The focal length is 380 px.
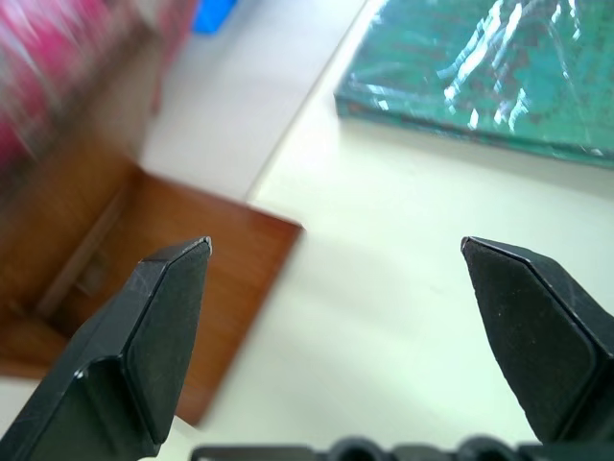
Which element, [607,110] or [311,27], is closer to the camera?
[607,110]

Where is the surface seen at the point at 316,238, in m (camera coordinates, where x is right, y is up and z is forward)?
(0.007, -0.005, 0.306)

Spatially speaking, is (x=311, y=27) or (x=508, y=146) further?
(x=311, y=27)

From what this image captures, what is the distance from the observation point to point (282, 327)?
28.3 centimetres

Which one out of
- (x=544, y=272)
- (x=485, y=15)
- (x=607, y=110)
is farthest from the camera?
(x=485, y=15)

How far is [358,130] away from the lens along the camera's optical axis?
0.341 meters

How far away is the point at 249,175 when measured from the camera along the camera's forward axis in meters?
0.354

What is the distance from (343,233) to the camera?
301 millimetres

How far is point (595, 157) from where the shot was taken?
26.3cm

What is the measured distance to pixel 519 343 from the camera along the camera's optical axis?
0.078 meters

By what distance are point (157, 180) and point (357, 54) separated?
22.6cm

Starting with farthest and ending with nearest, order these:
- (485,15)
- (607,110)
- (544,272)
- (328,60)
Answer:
(328,60)
(485,15)
(607,110)
(544,272)

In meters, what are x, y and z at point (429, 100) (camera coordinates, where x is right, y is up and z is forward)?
(0.100, 0.107, 0.307)

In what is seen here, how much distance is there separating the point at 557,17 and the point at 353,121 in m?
0.178

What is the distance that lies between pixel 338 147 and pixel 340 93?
4.9cm

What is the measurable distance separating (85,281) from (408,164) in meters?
0.308

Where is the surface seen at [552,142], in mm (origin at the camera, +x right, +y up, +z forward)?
(175, 64, 267)

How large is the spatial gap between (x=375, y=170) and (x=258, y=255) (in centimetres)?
12.1

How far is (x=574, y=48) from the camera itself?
0.282 m

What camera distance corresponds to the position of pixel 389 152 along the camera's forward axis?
32.2 cm

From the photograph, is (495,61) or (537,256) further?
(495,61)

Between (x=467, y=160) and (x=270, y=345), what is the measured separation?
8.26 inches

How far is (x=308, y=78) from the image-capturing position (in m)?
0.386
